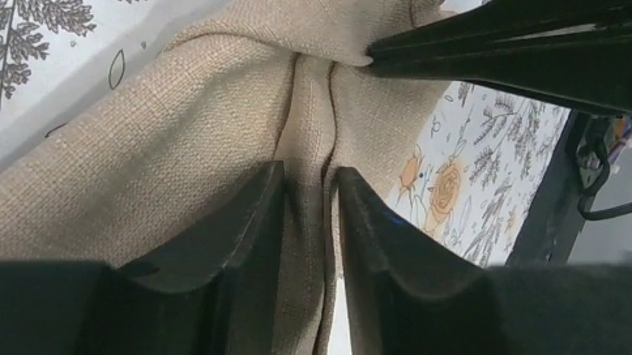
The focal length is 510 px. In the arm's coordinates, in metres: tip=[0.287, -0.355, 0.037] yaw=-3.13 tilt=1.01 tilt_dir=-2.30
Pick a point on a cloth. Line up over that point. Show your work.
Cloth: at (261, 82)
Going straight down, the gripper lands at: (308, 176)
Gap right in the picture ~ -0.011 m
Gap up in the picture ~ 0.027 m
Picture right, in the arm's axes = (cos(yaw), sin(yaw)) = (cos(-3.13), sin(-3.13)) = (-1.000, -0.012)
Picture up, in the arm's axes = (-sin(yaw), cos(yaw)) = (0.012, -1.000)
Move = gap right * picture right + gap up * picture up = -0.011 * (-1.000, -0.012) + 0.027 * (0.012, -1.000) = (0.011, -0.027) m
New position = tip + move = (0.287, -0.355) + (0.011, -0.027) = (0.298, -0.382) m
Distance to move = sqrt(0.011**2 + (-0.027)**2) = 0.029 m
Lined up before moving (within 0.02 m)? 0.029 >= 0.02, so no
